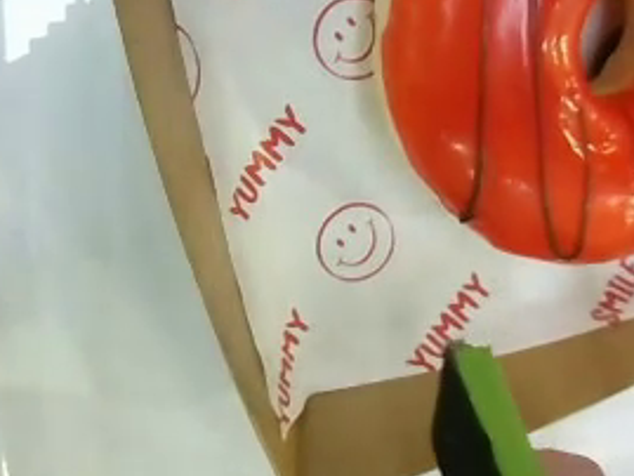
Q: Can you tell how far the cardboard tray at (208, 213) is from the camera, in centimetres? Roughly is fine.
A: Around 17 centimetres.
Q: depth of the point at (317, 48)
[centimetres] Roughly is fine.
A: I'd estimate 17 centimetres.
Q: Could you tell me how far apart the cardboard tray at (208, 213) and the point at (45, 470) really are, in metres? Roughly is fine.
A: That's roughly 0.08 metres.
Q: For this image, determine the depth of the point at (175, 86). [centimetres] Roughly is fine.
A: I'd estimate 16 centimetres.
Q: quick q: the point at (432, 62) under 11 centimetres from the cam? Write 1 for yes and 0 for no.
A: 0
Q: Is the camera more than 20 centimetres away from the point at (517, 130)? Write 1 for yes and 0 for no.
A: 0
